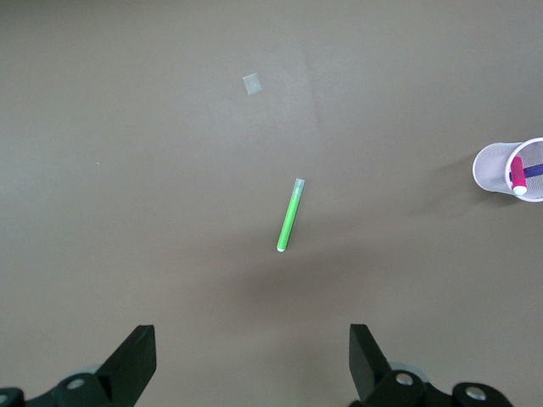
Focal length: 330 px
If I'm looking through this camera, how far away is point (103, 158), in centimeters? 57.2 cm from the camera.
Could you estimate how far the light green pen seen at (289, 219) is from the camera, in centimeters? Roughly 56.8 cm.
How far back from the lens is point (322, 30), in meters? 0.524 m, roughly.
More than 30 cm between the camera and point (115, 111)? yes
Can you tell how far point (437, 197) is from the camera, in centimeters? It's roughly 56.0 cm from the lens.
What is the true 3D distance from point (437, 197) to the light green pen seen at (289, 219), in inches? Estimated: 10.1 in.
